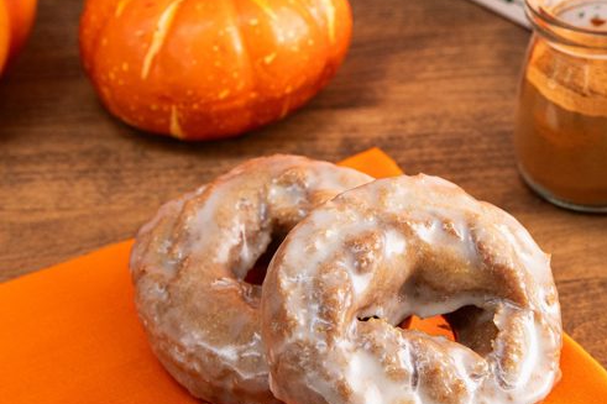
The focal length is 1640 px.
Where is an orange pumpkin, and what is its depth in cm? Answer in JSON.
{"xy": [213, 29], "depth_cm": 52.2}
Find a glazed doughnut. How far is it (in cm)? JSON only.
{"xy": [390, 361], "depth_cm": 40.6}
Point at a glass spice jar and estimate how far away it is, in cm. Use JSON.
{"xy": [597, 84], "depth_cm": 49.9}
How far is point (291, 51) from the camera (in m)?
0.54
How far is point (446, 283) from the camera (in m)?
0.43
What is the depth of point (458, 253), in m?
0.42
